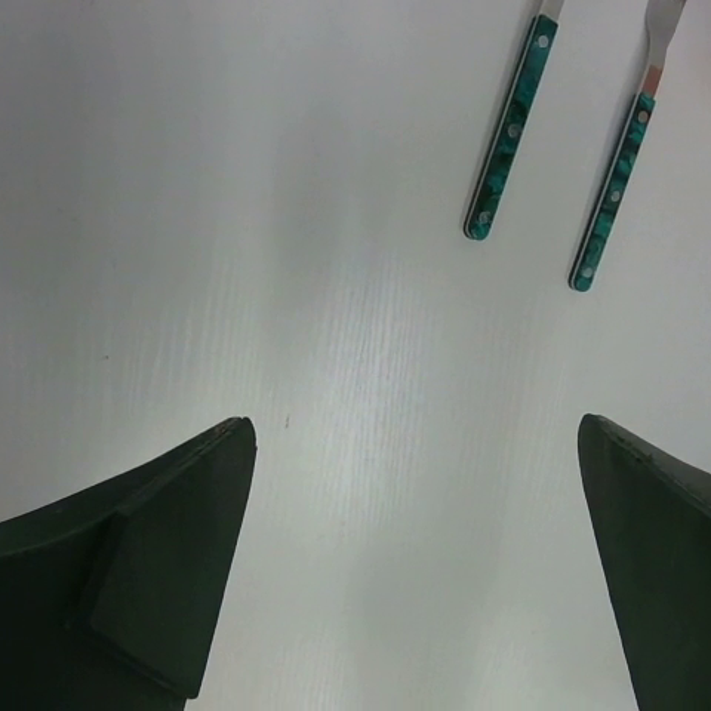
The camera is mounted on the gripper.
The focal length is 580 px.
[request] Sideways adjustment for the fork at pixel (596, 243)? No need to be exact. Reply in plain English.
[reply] Compared with the fingertips, the fork at pixel (596, 243) sits off to the side by 11cm to the right.
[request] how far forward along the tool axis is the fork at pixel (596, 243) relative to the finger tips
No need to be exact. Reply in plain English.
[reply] The remaining forward travel before the fingers are even with the fork at pixel (596, 243) is 19cm.
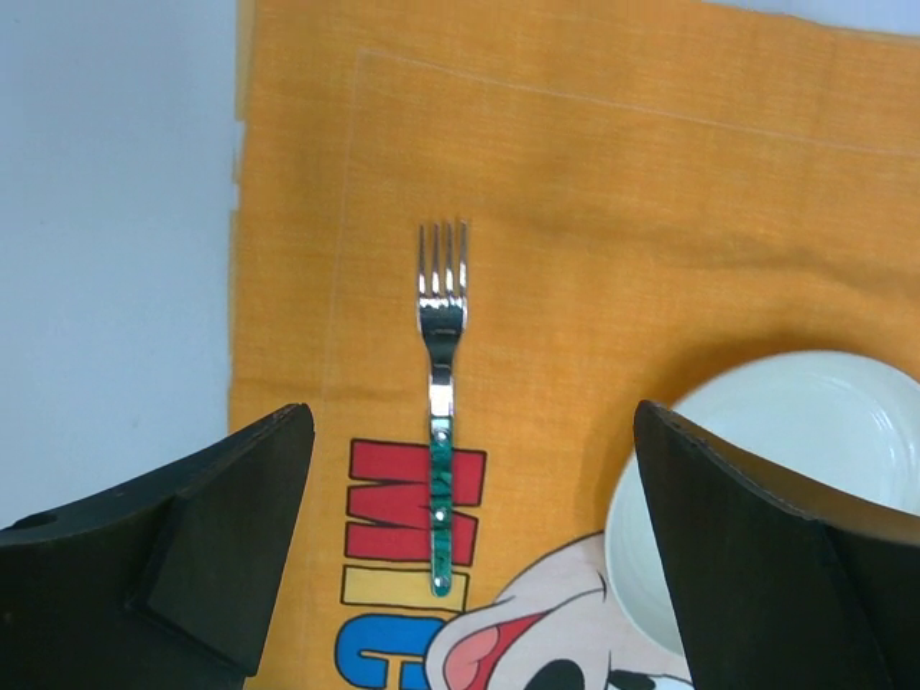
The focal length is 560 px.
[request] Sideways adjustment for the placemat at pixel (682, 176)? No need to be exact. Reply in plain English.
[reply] Compared with the fingertips, the placemat sits off to the side by 10cm to the right.
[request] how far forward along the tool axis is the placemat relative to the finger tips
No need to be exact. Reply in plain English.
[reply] The remaining forward travel before the fingers are even with the placemat is 16cm.
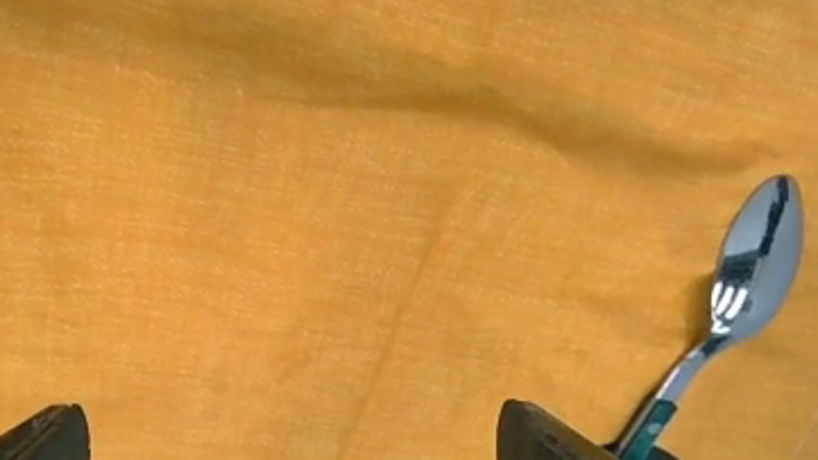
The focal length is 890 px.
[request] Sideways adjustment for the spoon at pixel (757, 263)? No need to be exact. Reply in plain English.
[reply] Compared with the fingertips, the spoon at pixel (757, 263) sits off to the side by 18cm to the right.
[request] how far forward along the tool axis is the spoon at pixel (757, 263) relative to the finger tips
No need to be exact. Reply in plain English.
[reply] The remaining forward travel before the fingers are even with the spoon at pixel (757, 263) is 15cm.
